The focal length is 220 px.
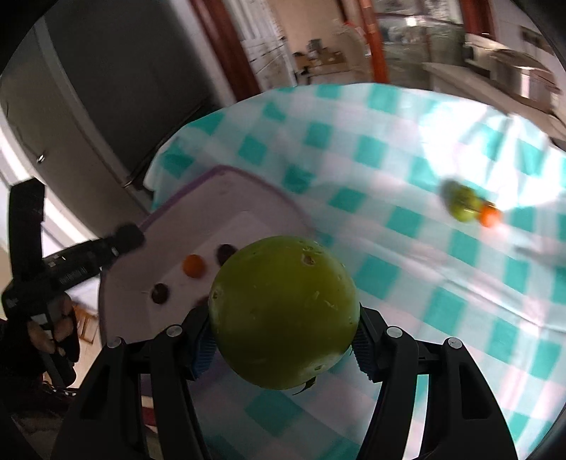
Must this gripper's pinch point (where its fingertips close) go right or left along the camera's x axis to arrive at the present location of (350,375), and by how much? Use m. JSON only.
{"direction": "right", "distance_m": 0.079}

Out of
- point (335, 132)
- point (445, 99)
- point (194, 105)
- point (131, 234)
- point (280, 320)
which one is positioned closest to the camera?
point (280, 320)

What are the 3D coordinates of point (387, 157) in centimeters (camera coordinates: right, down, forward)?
(19.4, -14.7, 36.1)

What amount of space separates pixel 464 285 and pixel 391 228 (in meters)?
0.155

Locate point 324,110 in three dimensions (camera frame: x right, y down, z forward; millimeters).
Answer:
(82, -255, 388)

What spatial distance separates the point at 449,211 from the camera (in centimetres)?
30.4

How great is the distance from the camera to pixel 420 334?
217 mm

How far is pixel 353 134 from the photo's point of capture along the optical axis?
37.9 cm

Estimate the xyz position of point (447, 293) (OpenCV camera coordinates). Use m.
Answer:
(0.227, 0.080, 0.233)

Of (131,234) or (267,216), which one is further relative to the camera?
(267,216)

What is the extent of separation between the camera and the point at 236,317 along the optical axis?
72 millimetres

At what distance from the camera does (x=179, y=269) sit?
400 millimetres

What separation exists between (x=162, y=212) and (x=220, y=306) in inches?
12.89

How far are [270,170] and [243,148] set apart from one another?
3.00 inches

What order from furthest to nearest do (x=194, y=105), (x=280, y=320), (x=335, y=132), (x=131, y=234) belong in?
(x=194, y=105) > (x=335, y=132) > (x=131, y=234) > (x=280, y=320)

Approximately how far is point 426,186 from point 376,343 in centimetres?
37.5

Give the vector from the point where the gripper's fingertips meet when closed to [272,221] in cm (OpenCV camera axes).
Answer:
(-2.0, -5.9, 22.4)

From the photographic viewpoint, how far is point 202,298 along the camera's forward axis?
34.6 cm

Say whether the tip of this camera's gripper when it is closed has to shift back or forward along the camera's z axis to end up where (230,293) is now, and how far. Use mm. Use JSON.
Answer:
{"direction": "back", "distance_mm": 53}

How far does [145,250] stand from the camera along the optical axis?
339 mm

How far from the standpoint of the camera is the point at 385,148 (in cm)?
35.6

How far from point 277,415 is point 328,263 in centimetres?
25.1

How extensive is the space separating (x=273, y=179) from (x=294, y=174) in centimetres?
4.6

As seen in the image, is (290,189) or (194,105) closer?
(290,189)

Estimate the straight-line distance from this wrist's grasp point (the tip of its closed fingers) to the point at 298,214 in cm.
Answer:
13.3

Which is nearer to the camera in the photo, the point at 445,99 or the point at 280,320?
the point at 280,320

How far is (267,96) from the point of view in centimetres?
41.0
